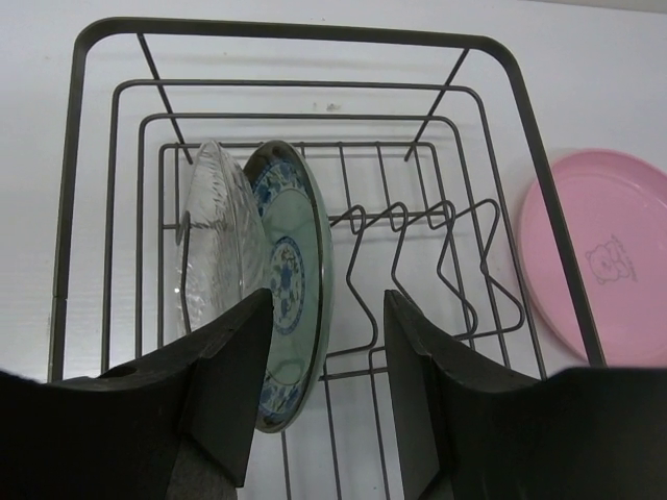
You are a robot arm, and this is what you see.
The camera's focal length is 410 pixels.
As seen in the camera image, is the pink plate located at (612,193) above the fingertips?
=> yes
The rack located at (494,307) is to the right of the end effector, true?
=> yes
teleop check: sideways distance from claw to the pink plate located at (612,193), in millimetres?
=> 254 mm to the right
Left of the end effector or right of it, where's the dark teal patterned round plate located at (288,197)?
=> left
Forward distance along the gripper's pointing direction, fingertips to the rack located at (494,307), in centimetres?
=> 8.7 cm
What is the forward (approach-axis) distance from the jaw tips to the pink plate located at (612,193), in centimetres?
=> 20.0 cm
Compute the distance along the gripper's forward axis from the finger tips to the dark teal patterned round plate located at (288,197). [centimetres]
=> 6.9 cm
